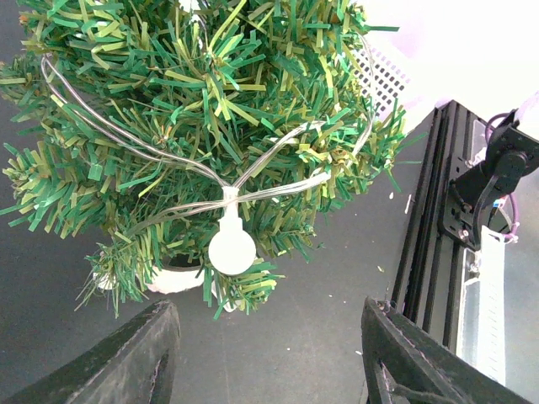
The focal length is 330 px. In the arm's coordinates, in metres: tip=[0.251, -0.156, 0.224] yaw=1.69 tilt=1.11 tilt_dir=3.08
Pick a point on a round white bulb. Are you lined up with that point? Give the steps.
Round white bulb: pixel (231, 248)
Where the gripper would land if it went straight down: (179, 394)
Error right in the image ≈ -0.013 m (as if seen from straight overhead; perspective puts the point's pixel right of the landing spot)
Error up in the image ≈ 0.023 m
Image right, in the arm's axes = (cos(yaw), sin(yaw)) = (cos(1.69), sin(1.69)) = (-0.119, 0.993)
Image up, in the arm's axes = (-sin(yaw), cos(yaw)) = (-0.993, -0.119)
Move = error right × image right + error up × image up = -0.013 × (-0.119, 0.993) + 0.023 × (-0.993, -0.119) = (-0.021, -0.016) m
New position = tip + move = (0.251, -0.156) + (-0.021, -0.016) = (0.230, -0.172) m
Length of the move = √((-0.021)² + (-0.016)²) = 0.026 m
Lined up (within 0.02 m)? 0.026 ≥ 0.02, so no
